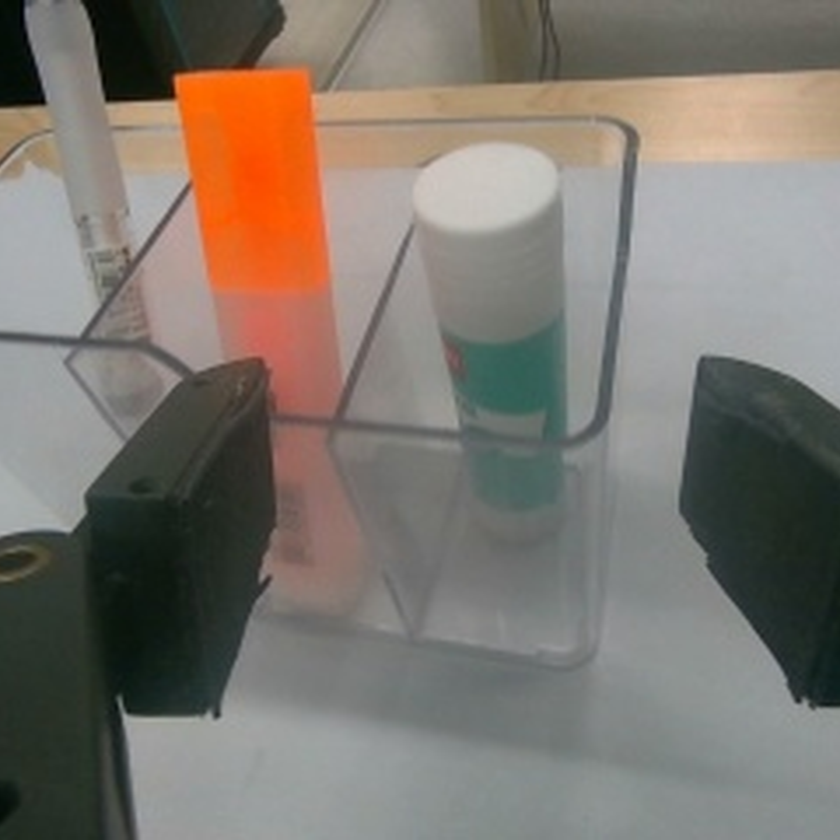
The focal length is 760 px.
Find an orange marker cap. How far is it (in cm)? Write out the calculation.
Position in the image: (243, 106)
Edge pixels: (241, 71), (264, 287)
Size in the image = √((264 − 241)² + (287 − 71)²) = 217 px
Actual size ≈ 3.8 cm
Depth = focal length × actual size / size in the image = 760 × 3.8 / 217 = 13.3 cm
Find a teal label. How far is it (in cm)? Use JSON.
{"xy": [505, 376], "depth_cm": 14.7}
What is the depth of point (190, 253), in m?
0.150
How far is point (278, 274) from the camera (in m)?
0.145
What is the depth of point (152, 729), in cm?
18.1
